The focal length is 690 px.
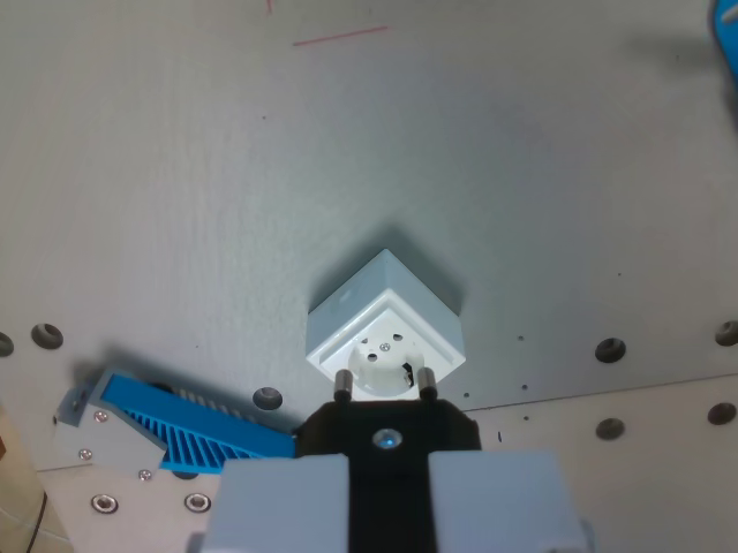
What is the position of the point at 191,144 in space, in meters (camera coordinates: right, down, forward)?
(-0.090, -0.068, 0.354)

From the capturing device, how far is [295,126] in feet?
1.149

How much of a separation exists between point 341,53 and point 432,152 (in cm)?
6.5

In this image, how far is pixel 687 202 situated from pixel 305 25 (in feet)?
0.698

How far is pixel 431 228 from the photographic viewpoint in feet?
1.242

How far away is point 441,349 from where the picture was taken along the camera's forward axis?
1.183ft

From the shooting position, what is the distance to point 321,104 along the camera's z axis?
1.133 ft

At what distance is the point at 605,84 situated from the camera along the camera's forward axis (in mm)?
345

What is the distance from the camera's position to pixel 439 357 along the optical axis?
360 mm

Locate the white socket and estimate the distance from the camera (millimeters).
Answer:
(385, 328), 355 millimeters

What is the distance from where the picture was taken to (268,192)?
367mm

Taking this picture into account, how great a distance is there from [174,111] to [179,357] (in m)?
0.145

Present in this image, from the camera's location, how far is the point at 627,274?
1.300ft

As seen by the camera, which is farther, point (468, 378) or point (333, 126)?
point (468, 378)

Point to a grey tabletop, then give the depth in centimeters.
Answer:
(230, 195), 36.7 centimeters

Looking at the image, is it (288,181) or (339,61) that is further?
(288,181)

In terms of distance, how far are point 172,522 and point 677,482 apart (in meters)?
0.333

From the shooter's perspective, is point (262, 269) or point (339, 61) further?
point (262, 269)

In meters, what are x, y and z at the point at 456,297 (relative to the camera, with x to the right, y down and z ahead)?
(0.044, 0.008, 0.400)
